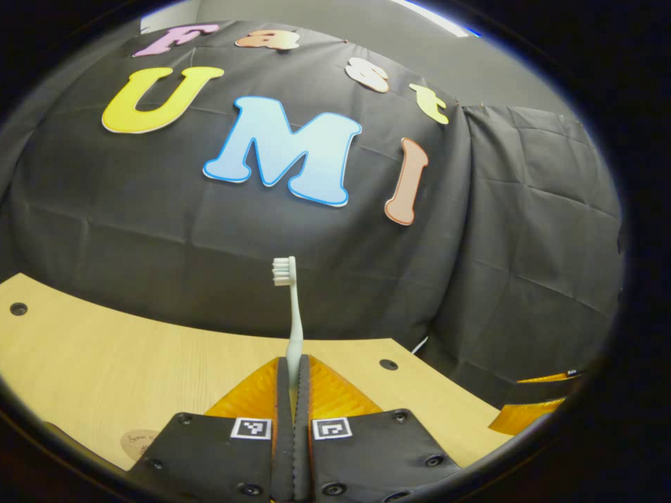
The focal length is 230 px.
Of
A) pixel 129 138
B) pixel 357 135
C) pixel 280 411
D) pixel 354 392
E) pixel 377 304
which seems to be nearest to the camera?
pixel 280 411

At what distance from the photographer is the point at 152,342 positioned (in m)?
0.29

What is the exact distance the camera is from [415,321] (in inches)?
34.80

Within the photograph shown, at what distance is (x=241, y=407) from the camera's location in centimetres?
6.3

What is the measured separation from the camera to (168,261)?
1.530ft

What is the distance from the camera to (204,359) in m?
0.33

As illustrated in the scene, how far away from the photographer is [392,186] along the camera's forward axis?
0.73m

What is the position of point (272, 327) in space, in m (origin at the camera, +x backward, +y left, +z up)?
(-0.628, 0.184, -0.267)

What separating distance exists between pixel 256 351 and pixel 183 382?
0.20m

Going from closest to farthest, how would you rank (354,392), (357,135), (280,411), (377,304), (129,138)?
(280,411) → (354,392) → (129,138) → (357,135) → (377,304)

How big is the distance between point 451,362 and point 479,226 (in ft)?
2.17

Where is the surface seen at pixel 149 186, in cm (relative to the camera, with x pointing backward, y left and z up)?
(-40.9, 46.8, 20.4)

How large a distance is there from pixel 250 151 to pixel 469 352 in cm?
113.3

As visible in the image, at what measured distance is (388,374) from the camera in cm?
47.3

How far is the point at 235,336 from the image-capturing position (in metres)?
0.46

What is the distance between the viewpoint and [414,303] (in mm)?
857

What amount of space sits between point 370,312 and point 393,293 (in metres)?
0.12

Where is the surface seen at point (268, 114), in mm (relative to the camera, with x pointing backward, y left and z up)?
(-536, 178, 477)

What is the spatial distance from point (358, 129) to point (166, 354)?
2.865 ft

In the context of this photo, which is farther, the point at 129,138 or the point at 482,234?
the point at 482,234

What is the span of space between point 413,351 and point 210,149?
1196 mm

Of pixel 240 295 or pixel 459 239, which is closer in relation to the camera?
pixel 240 295
